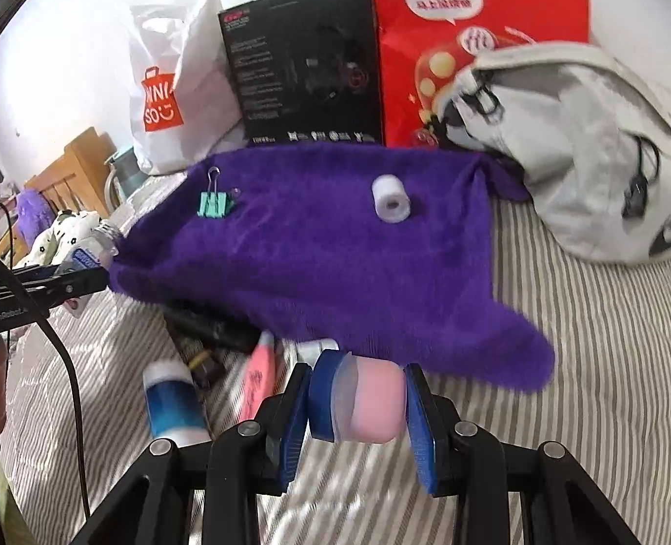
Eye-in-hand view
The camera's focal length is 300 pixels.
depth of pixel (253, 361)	17.5 centimetres
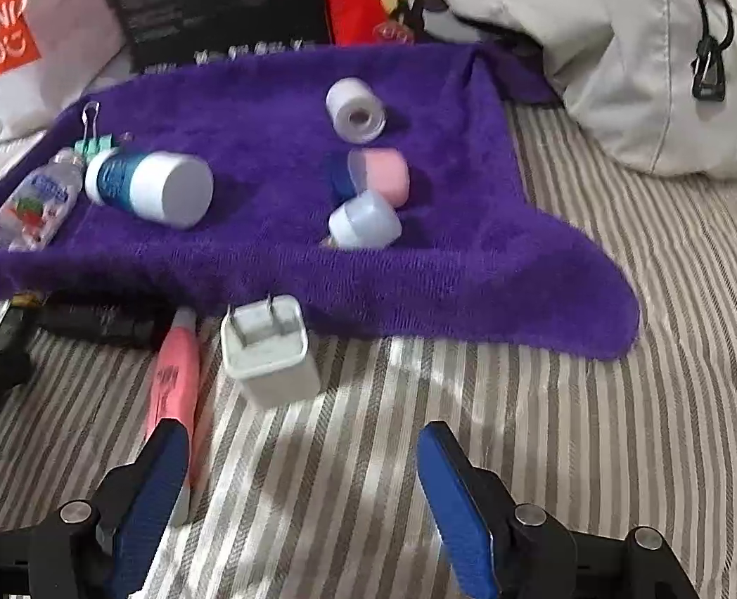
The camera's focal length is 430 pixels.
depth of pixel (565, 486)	11.9 centimetres
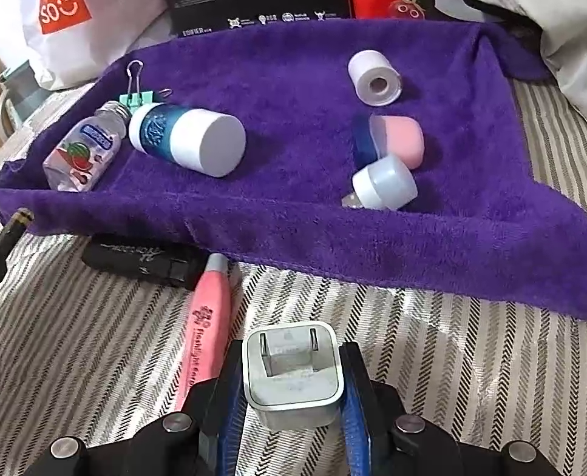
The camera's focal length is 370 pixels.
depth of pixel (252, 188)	19.7 centimetres
